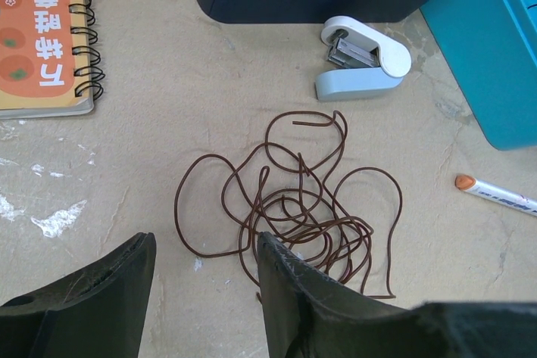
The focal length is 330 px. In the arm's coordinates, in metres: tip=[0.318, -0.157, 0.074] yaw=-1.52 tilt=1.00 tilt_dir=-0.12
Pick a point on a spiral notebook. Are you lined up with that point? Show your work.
Spiral notebook: pixel (17, 60)
Spot straight below the gripper: (185, 237)
Gap right in the image ≈ -0.099 m
Gap up in the image ≈ 0.099 m
Image right, in the arm's axes = (cos(yaw), sin(yaw)) = (cos(-1.52), sin(-1.52)) = (0.051, -0.999)
Image up, in the arm's axes = (-sin(yaw), cos(yaw)) = (0.999, 0.051)
Move = gap right × image right + gap up × image up = -0.099 × (0.051, -0.999) + 0.099 × (0.999, 0.051) = (0.094, 0.104) m
New position = tip + move = (0.318, -0.157) + (0.094, 0.104) = (0.412, -0.053) m
Length of the move = √(0.094² + 0.104²) = 0.140 m
Lined up (within 0.02 m)? 0.140 ≥ 0.02, so no
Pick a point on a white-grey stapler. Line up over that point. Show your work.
White-grey stapler: pixel (374, 58)
Spot straight below the gripper: (185, 237)
Gap right in the image ≈ 0.129 m
Gap up in the image ≈ 0.126 m
Image right, in the arm's axes = (cos(yaw), sin(yaw)) = (cos(-1.52), sin(-1.52)) = (0.051, -0.999)
Image up, in the arm's axes = (-sin(yaw), cos(yaw)) = (0.999, 0.051)
Move = gap right × image right + gap up × image up = 0.129 × (0.051, -0.999) + 0.126 × (0.999, 0.051) = (0.132, -0.122) m
New position = tip + move = (0.318, -0.157) + (0.132, -0.122) = (0.450, -0.279) m
Length of the move = √(0.132² + (-0.122)²) = 0.180 m
Lined up to begin with (within 0.02 m)? 0.180 ≥ 0.02, so no
